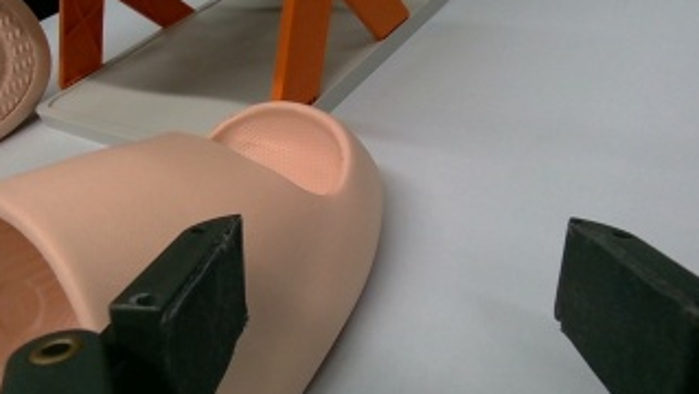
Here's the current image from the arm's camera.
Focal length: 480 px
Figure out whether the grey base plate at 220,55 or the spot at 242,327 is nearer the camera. The spot at 242,327
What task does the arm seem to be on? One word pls Grasping
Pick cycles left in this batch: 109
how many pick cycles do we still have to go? 109 pick cycles
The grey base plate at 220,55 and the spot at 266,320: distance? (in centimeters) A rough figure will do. 29 cm
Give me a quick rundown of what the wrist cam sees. A peach-pink slipper lies on a pale surface, with part of a second pink item at the left edge. Behind it is a grey base with orange supports standing on it. Two dark gripper fingers show in the foreground.
